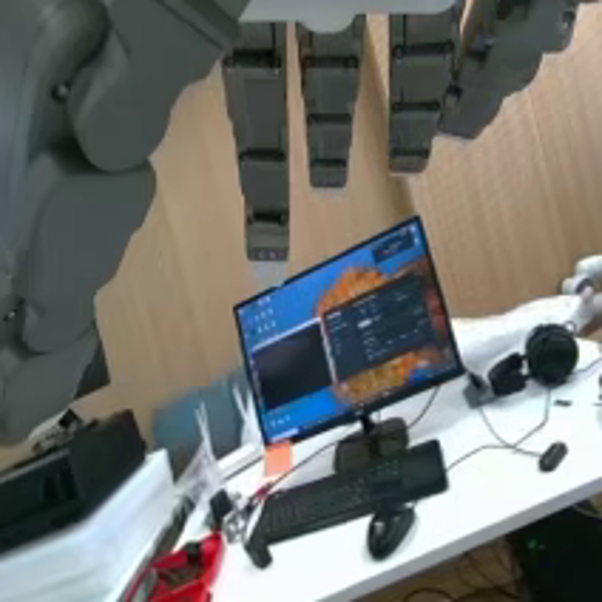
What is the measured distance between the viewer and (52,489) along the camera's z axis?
38.96 inches

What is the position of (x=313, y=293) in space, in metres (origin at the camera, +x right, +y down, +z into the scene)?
(0.035, -0.015, 1.064)

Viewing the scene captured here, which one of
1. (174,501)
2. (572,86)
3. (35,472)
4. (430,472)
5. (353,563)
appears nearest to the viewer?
(353,563)

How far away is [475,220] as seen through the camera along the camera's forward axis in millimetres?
2476

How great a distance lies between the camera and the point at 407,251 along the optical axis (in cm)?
100.6

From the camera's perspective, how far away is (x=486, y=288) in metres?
2.485

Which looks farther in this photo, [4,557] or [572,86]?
[572,86]

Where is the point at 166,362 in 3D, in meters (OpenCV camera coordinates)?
(-0.981, 0.335, 2.842)

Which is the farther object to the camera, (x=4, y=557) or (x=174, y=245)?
(x=174, y=245)

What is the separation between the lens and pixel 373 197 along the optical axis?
8.927ft

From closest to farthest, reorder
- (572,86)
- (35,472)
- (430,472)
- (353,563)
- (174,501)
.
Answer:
(353,563) < (430,472) < (35,472) < (174,501) < (572,86)

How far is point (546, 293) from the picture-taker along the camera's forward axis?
97.00 inches

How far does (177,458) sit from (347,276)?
195.6cm

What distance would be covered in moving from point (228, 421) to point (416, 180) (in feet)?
5.562

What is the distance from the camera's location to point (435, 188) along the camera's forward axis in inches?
98.00

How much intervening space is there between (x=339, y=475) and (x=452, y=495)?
298 millimetres

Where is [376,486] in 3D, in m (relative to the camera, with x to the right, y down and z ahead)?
(0.164, 0.305, 0.847)

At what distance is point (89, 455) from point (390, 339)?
32.90 inches

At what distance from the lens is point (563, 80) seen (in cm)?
241.3

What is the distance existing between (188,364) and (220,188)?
98.4 cm

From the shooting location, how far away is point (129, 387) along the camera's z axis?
286.1 centimetres

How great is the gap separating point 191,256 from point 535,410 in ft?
7.797
